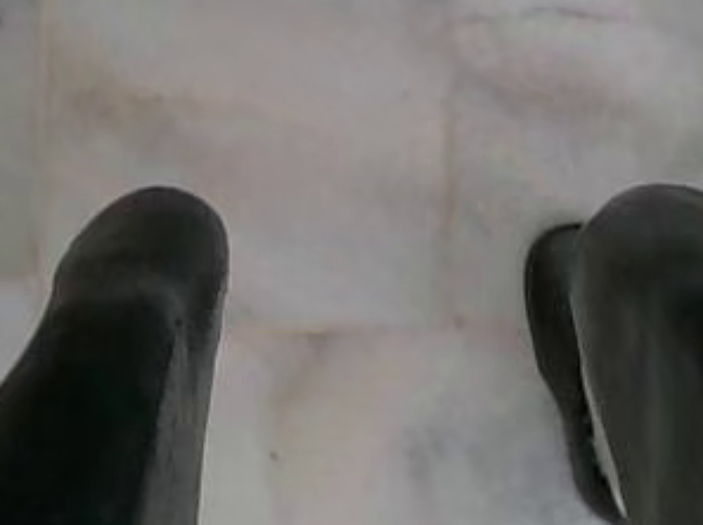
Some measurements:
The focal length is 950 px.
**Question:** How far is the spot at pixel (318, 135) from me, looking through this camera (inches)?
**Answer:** About 22.6 inches from the camera.

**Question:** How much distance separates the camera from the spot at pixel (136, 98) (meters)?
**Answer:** About 0.575 meters.

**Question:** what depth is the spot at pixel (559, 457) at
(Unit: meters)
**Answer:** Depth: 0.583 meters.

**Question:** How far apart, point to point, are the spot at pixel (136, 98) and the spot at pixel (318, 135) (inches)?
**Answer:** Looks like 4.5 inches.

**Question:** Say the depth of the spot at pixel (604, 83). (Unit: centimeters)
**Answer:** It's roughly 56.8 centimeters from the lens.

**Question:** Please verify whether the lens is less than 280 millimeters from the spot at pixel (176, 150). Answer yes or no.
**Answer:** no

